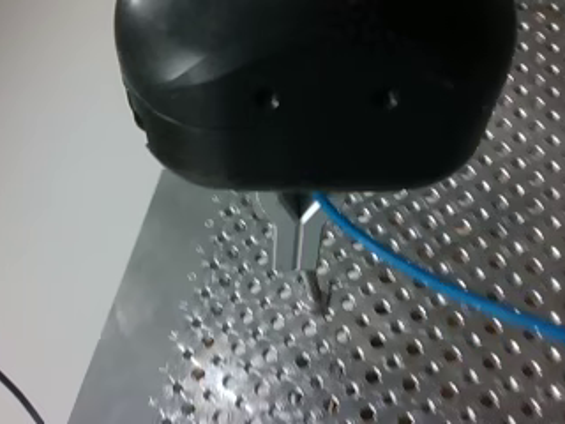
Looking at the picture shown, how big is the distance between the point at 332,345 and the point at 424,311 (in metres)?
0.056

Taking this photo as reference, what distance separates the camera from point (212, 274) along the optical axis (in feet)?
1.132

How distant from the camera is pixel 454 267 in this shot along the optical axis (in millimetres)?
321

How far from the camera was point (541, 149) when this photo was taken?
352mm

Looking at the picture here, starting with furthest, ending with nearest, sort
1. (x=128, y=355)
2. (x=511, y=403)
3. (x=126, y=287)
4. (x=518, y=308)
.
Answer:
(x=126, y=287) > (x=128, y=355) > (x=518, y=308) > (x=511, y=403)

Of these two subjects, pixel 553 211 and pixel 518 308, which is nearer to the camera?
pixel 518 308

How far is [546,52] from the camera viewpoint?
0.391 meters

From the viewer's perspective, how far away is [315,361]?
1.008ft

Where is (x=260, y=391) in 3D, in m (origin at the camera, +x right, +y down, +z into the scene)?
(-0.013, 0.103, 0.306)

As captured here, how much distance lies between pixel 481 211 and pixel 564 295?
67 millimetres

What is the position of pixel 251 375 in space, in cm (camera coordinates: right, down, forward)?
(-1.8, 9.5, 30.9)

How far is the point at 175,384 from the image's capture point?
31.4cm

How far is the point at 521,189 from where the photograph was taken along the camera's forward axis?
1.117 feet

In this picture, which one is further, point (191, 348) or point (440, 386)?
point (191, 348)

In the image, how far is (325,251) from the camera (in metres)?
0.339

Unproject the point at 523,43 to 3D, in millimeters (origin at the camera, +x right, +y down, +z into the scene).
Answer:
(172, -121, 400)

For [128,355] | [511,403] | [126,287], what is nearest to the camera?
[511,403]

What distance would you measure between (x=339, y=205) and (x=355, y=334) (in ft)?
0.289

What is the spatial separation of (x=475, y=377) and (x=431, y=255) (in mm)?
74

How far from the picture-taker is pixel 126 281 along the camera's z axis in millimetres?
354

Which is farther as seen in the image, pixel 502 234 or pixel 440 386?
pixel 502 234

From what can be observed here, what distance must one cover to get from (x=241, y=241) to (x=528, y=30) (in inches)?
10.24

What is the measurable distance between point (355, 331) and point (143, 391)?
131mm
